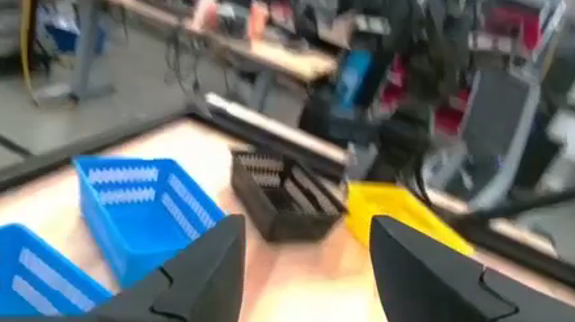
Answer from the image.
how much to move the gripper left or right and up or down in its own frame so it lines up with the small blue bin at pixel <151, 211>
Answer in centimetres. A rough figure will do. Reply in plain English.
The alignment correction needed for the small blue bin at pixel <151, 211> in the gripper frame is 15 cm to the left and 16 cm down.
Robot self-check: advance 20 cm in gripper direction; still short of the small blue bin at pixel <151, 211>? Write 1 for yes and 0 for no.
1
